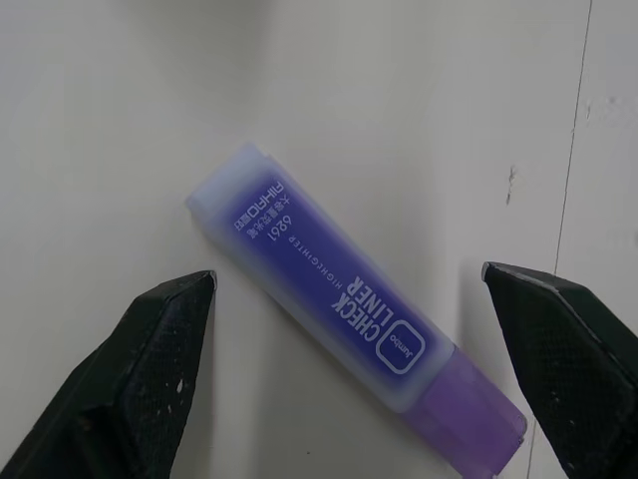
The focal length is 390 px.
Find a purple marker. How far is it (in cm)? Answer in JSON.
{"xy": [348, 325], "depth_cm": 10.0}
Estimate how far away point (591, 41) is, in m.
0.16
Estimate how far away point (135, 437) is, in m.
0.06
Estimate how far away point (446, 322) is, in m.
0.13
